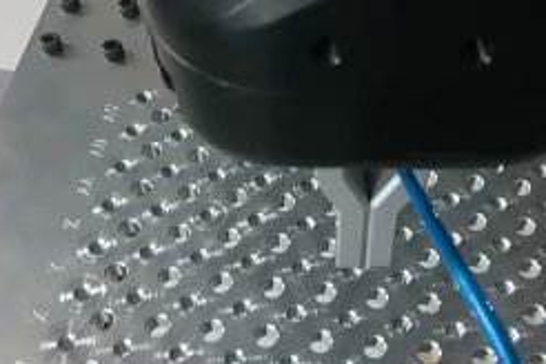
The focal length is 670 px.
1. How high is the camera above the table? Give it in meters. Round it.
The camera is at 0.23 m.
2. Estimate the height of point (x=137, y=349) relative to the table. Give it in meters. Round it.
Its height is 0.00 m.
